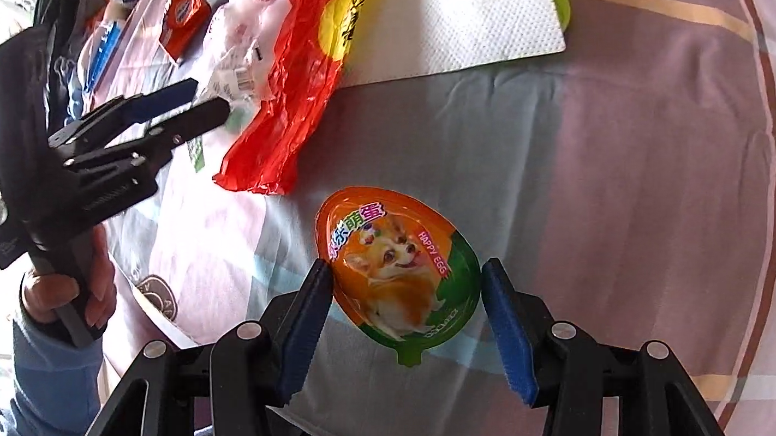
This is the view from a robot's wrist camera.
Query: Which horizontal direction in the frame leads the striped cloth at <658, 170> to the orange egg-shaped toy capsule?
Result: left
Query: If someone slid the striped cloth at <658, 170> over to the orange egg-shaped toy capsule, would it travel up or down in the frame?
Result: down
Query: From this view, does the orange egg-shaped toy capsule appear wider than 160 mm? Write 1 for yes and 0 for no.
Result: 0
